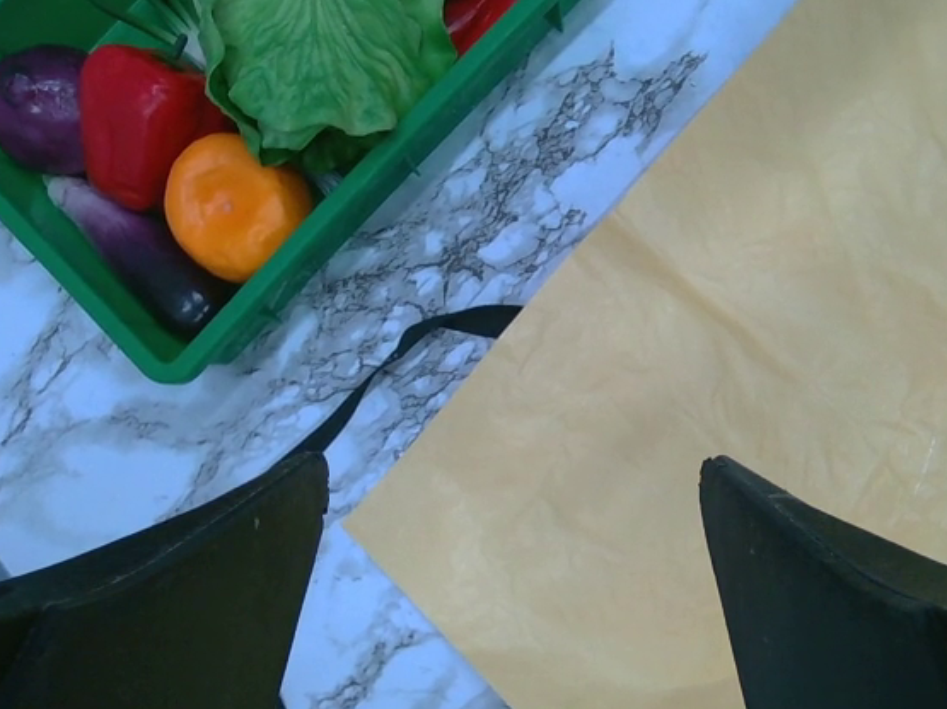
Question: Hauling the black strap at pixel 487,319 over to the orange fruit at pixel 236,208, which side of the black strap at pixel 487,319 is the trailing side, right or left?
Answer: Right.

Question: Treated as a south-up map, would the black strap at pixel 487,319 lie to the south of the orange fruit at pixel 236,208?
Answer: No.

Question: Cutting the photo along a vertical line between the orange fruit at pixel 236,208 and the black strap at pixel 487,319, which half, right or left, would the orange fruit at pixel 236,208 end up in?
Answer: Left.

